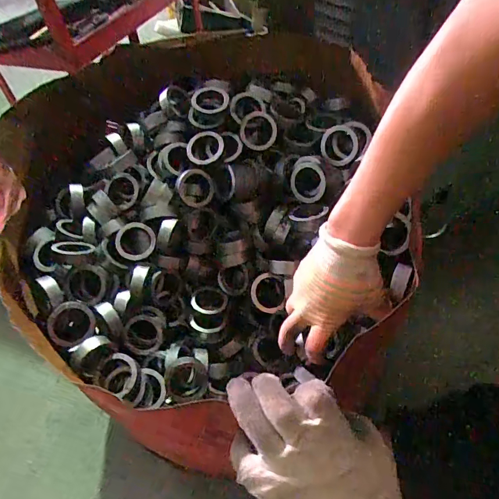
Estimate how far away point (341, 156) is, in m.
0.547
